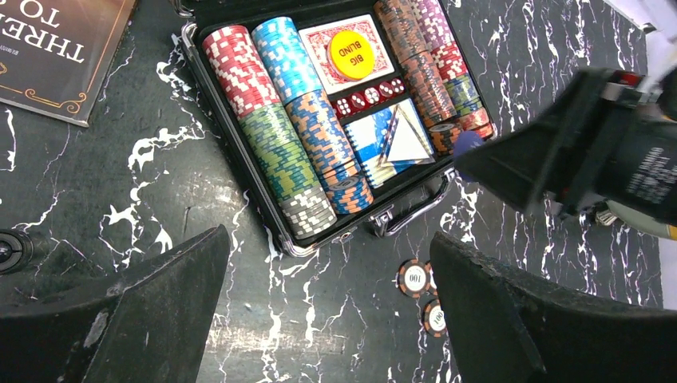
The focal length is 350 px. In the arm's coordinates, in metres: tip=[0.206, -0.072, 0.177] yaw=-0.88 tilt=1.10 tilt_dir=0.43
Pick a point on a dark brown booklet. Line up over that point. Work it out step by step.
Dark brown booklet: pixel (60, 33)
Going straight down, the gripper lands at: (240, 242)
Gap right in the picture ≈ -0.139 m
Gap up in the picture ≈ 0.147 m
Picture right, in the arm's axes = (cos(yaw), sin(yaw)) = (cos(-0.88), sin(-0.88)) = (0.637, -0.771)
Picture up, in the arm's axes = (-sin(yaw), cos(yaw)) = (0.771, 0.637)
Move = gap right × picture right + gap up × picture up = -0.139 × (0.637, -0.771) + 0.147 × (0.771, 0.637) = (0.025, 0.201) m
Target = tip + move = (0.206, -0.072) + (0.025, 0.201) = (0.231, 0.129) m
Distance to move = √(0.025² + 0.201²) = 0.203 m
Already lined up (within 0.02 m)? 0.203 ≥ 0.02, so no
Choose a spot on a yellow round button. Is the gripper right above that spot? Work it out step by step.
Yellow round button: pixel (349, 49)
Going straight down, the gripper lands at: (240, 242)
Gap right in the picture ≈ 0.086 m
Gap up in the picture ≈ 0.182 m
Picture right, in the arm's axes = (cos(yaw), sin(yaw)) = (cos(-0.88), sin(-0.88)) = (0.637, -0.771)
Picture up, in the arm's axes = (-sin(yaw), cos(yaw)) = (0.771, 0.637)
Move = gap right × picture right + gap up × picture up = 0.086 × (0.637, -0.771) + 0.182 × (0.771, 0.637) = (0.195, 0.050) m
Target = tip + move = (0.206, -0.072) + (0.195, 0.050) = (0.401, -0.022) m
Distance to move = √(0.195² + 0.050²) = 0.201 m
Lined up (within 0.02 m)? 0.201 ≥ 0.02, so no
